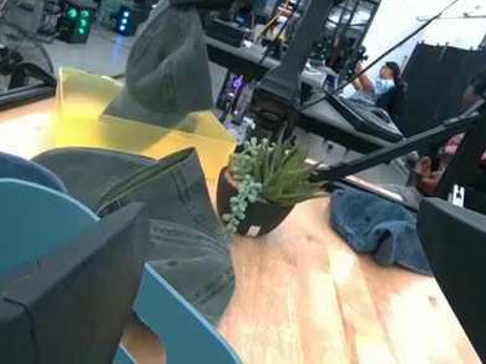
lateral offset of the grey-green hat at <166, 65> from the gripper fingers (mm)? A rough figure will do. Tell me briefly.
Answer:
106 millimeters left, roughly.
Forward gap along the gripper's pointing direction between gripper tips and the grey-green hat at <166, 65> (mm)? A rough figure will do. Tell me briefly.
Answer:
413 millimeters.
